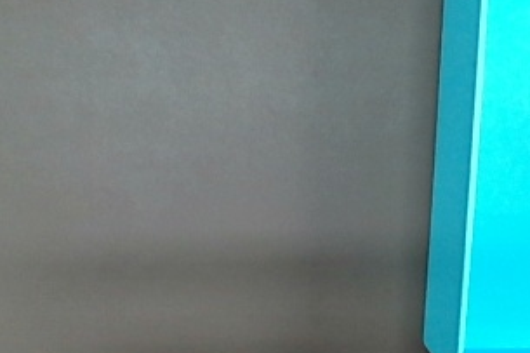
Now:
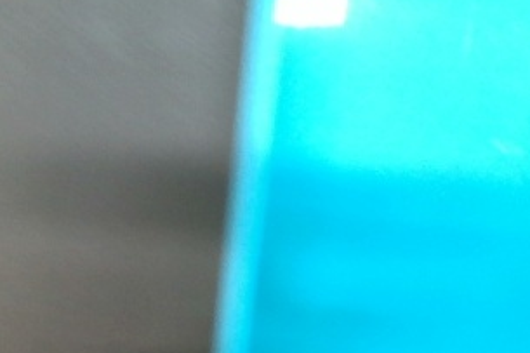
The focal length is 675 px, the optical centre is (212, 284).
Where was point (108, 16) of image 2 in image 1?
[350, 116]
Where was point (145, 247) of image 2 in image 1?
[374, 241]
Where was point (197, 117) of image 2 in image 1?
[400, 165]
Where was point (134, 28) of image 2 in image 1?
[364, 121]
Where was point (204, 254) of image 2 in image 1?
[407, 242]
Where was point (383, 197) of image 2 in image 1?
[505, 199]
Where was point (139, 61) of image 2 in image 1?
[367, 138]
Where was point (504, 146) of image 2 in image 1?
out of view
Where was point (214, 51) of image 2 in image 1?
[408, 129]
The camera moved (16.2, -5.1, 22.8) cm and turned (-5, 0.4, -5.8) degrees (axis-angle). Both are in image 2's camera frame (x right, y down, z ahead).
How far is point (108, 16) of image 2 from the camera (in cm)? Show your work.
Same point in image 1: (350, 116)
Lens distortion: small
Without the rotation = (350, 116) rotated by (5, -0.4, 5.8) degrees = (368, 67)
Parallax in x = 368 - 108 = 260 px
Pixels from centre = 368 - 212 = 156 px
Depth = (focal length * move right - pixels from centre * move ahead) / parallax = (675 * 16.2 - 156 * 22.8) / 260 = (10935 - 3556.8) / 260 = 7378.2 / 260 = 28.4 cm
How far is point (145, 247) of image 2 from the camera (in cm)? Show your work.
Same point in image 1: (374, 241)
Lens distortion: small
Without the rotation = (374, 241) rotated by (5, -0.4, 5.8) degrees = (377, 198)
Parallax in x = 377 - 145 = 232 px
Pixels from centre = 377 - 212 = 165 px
Depth = (focal length * move right - pixels from centre * move ahead) / parallax = (675 * 16.2 - 165 * 22.8) / 232 = (10935 - 3762) / 232 = 7173 / 232 = 30.9 cm
